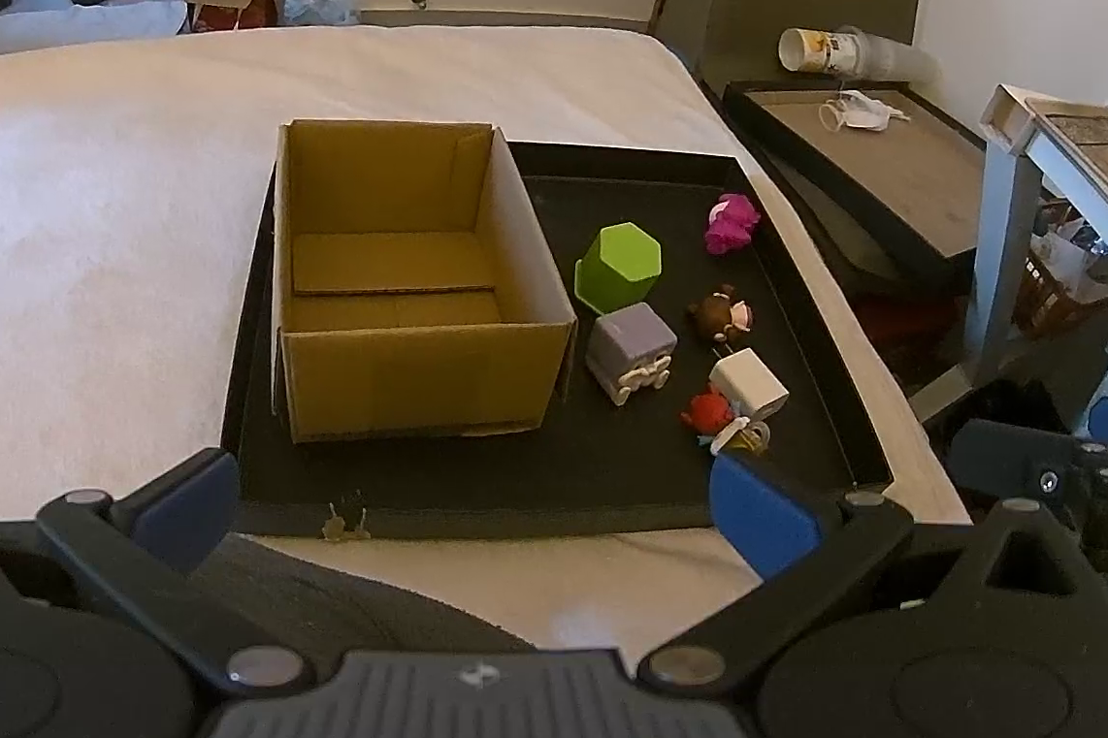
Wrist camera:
The side of the image the cardboard box @ (419, 339) must move toward to reach the green block @ (619, 270) is the right.
The side of the image the grey cube @ (630, 344) must move toward to reach the cardboard box @ (419, 339) is the left.
